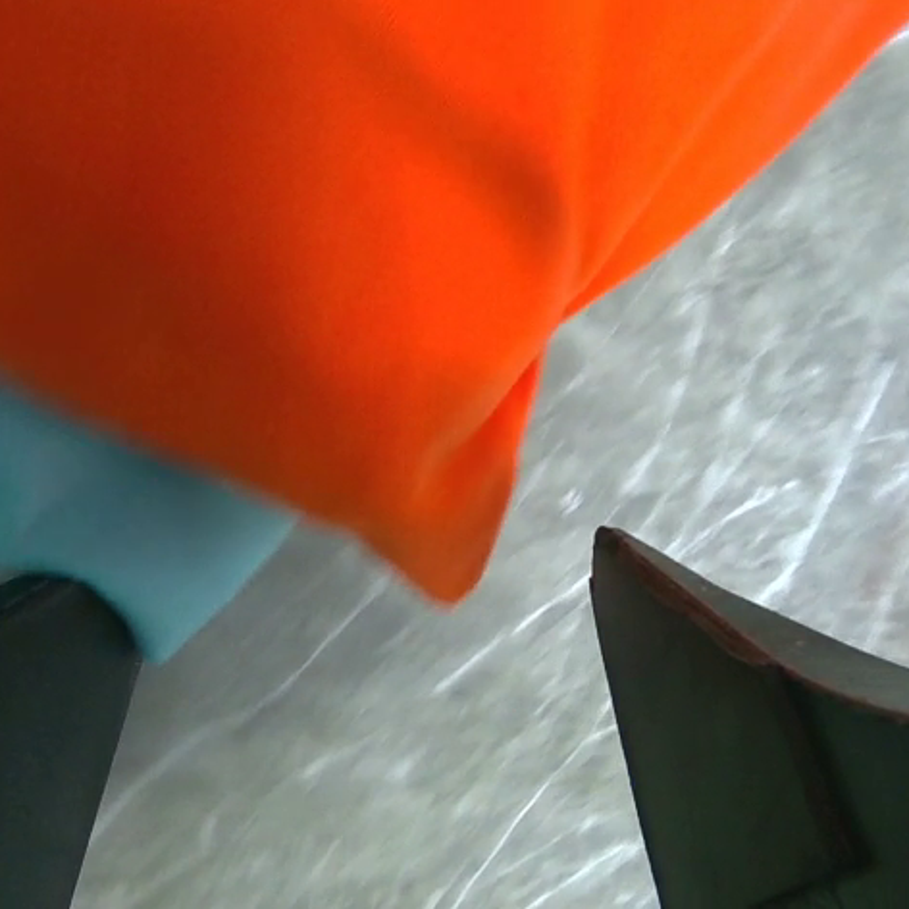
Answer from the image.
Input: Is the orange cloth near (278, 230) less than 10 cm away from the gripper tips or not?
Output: yes
